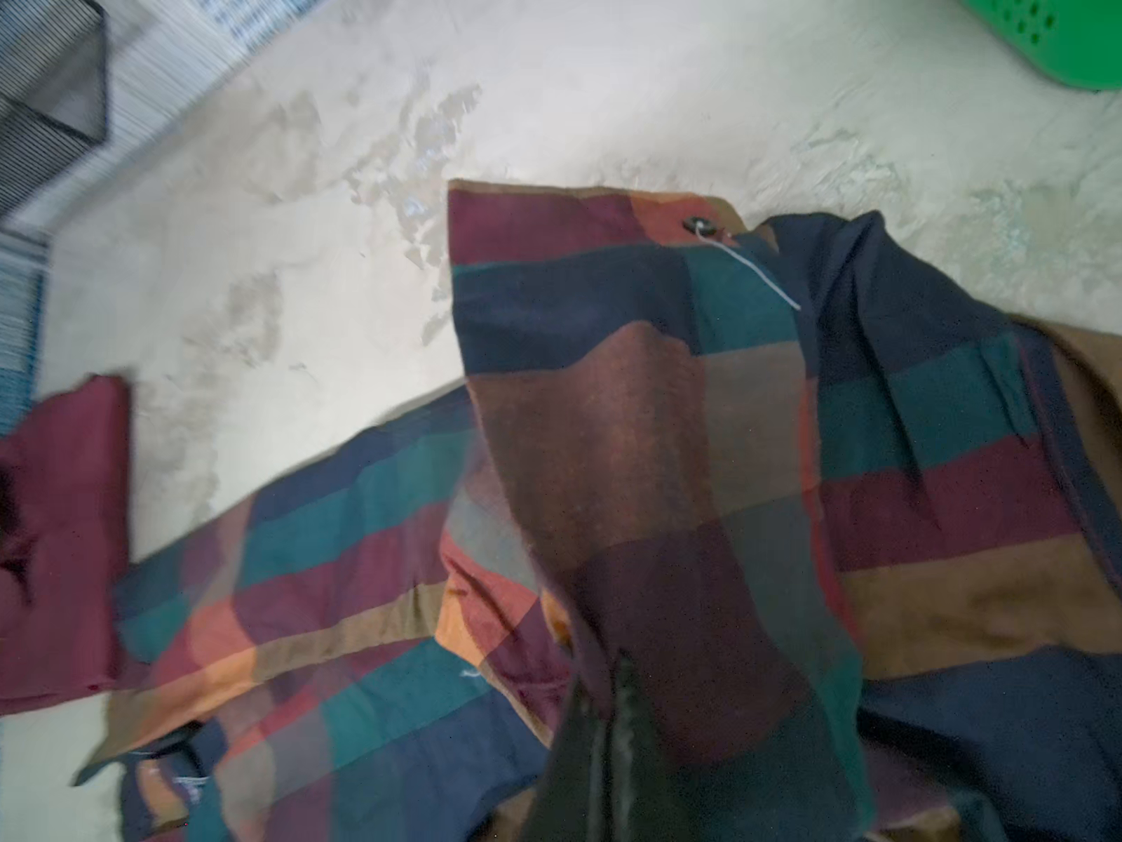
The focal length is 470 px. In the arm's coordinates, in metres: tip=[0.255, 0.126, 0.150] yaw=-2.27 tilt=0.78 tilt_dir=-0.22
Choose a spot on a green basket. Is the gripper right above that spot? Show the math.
Green basket: pixel (1103, 45)
Spot straight below the gripper: (721, 592)
Offset right in the picture: about 0.147 m
Offset up in the picture: about 0.180 m
Picture right, in the arm's axes = (cos(yaw), sin(yaw)) = (cos(-2.27), sin(-2.27)) = (-0.644, -0.765)
Picture up, in the arm's axes = (-sin(yaw), cos(yaw)) = (0.765, -0.644)
Move = offset right * picture right + offset up * picture up = 0.147 * (-0.644, -0.765) + 0.180 * (0.765, -0.644) = (0.043, -0.228) m
Target = tip + move = (0.255, 0.126) + (0.043, -0.228) = (0.298, -0.102) m
Length of the move = sqrt(0.043^2 + (-0.228)^2) = 0.232 m
Lined up (within 0.02 m)? 0.232 >= 0.02, so no
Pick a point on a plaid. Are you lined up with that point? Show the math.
Plaid: pixel (893, 513)
Spot straight below the gripper: (721, 592)
Offset right in the picture: about 0.069 m
Offset up in the picture: about 0.032 m
Picture right, in the arm's axes = (cos(yaw), sin(yaw)) = (cos(-2.27), sin(-2.27)) = (-0.644, -0.765)
Picture up, in the arm's axes = (-sin(yaw), cos(yaw)) = (0.765, -0.644)
Move = offset right * picture right + offset up * picture up = 0.069 * (-0.644, -0.765) + 0.032 * (0.765, -0.644) = (-0.020, -0.073) m
Target = tip + move = (0.255, 0.126) + (-0.020, -0.073) = (0.235, 0.053) m
Length of the move = sqrt((-0.020)^2 + (-0.073)^2) = 0.076 m
Lined up (within 0.02 m)? 0.076 >= 0.02, so no
